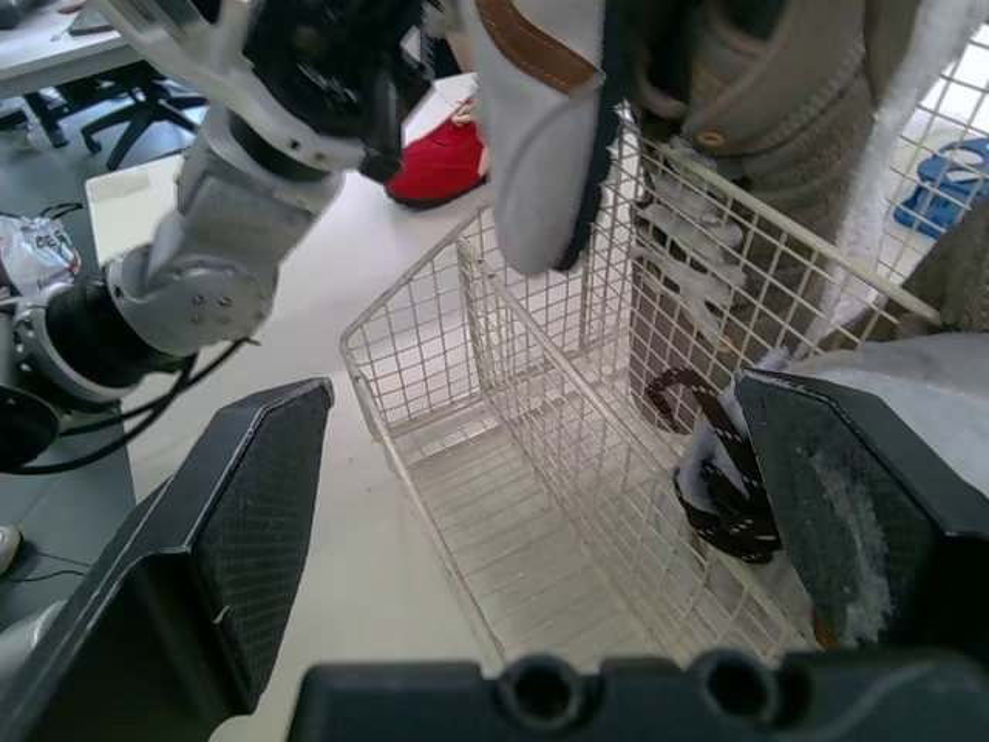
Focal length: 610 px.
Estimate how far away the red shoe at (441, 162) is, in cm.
55.8
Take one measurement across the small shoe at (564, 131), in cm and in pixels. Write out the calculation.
Actual size: about 4.0 cm
Endpoints: (486, 138), (616, 127)
Apparent size = sqrt((616 - 486)^2 + (138 - 127)^2) = 130 px
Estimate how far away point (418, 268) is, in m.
0.26
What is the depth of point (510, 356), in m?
0.33
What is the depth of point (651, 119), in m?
0.23
